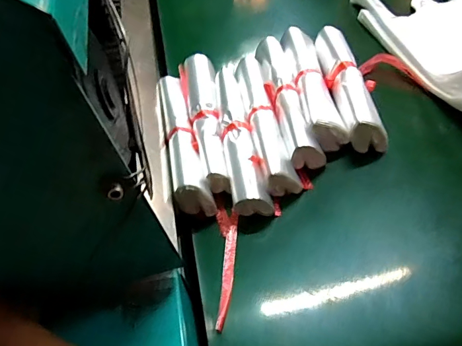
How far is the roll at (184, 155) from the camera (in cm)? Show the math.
Endpoints: (164, 76), (204, 216)
True span ≈ 19.0 cm
Span in the image = √((204 - 164)² + (216 - 76)²) = 146 px
Focal length ≈ 400 px
Depth = focal length · true span / span in the image = 400 · 19.0 / 146 = 52.1 cm
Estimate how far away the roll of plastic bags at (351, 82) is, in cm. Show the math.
Endpoints: (324, 27), (375, 153)
True span ≈ 19.5 cm
Span in the image = √((375 - 324)² + (153 - 27)²) = 136 px
Depth = focal length · true span / span in the image = 400 · 19.5 / 136 = 57.4 cm
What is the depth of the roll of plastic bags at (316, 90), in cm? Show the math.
Endpoints: (289, 27), (336, 150)
True span ≈ 19.2 cm
Span in the image = √((336 - 289)² + (150 - 27)²) = 132 px
Depth = focal length · true span / span in the image = 400 · 19.2 / 132 = 58.2 cm
